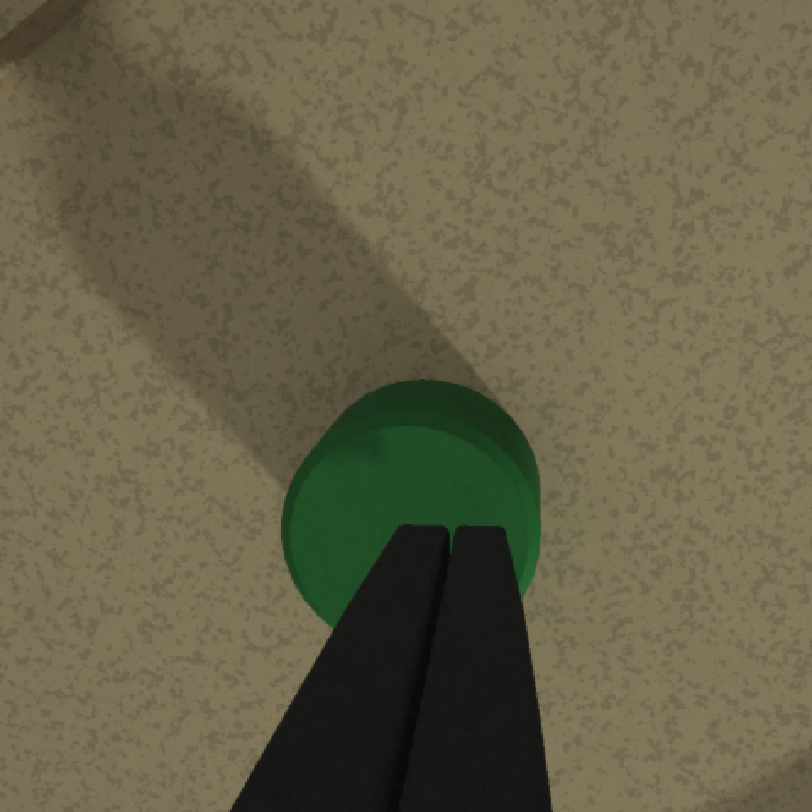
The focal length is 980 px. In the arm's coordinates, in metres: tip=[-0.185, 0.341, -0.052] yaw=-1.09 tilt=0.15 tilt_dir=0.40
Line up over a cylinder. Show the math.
Cylinder: at (406, 479)
Going straight down, the gripper lands at: (459, 540)
Error right in the image ≈ -0.006 m
Error up in the image ≈ 0.008 m
Image right, in the arm's axes = (cos(yaw), sin(yaw)) = (cos(-1.09), sin(-1.09)) = (0.462, -0.887)
Image up, in the arm's axes = (-sin(yaw), cos(yaw)) = (0.887, 0.462)
Move = error right * image right + error up * image up = -0.006 * (0.462, -0.887) + 0.008 * (0.887, 0.462) = (0.004, 0.009) m
New position = tip + move = (-0.185, 0.341) + (0.004, 0.009) = (-0.181, 0.350) m
Length of the move = sqrt(0.004^2 + 0.009^2) = 0.010 m
Lined up before the move (within 0.02 m)? 0.010 < 0.02, so yes
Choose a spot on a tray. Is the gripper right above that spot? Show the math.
Tray: at (663, 330)
Going straight down, the gripper lands at: (459, 540)
Error right in the image ≈ 0.026 m
Error up in the image ≈ 0.022 m
Image right, in the arm's axes = (cos(yaw), sin(yaw)) = (cos(-1.09), sin(-1.09)) = (0.462, -0.887)
Image up, in the arm's axes = (-sin(yaw), cos(yaw)) = (0.887, 0.462)
Move = error right * image right + error up * image up = 0.026 * (0.462, -0.887) + 0.022 * (0.887, 0.462) = (0.032, -0.013) m
New position = tip + move = (-0.185, 0.341) + (0.032, -0.013) = (-0.153, 0.328) m
Length of the move = sqrt(0.032^2 + (-0.013)^2) = 0.035 m
Lined up (within 0.02 m)? 0.035 >= 0.02, so no
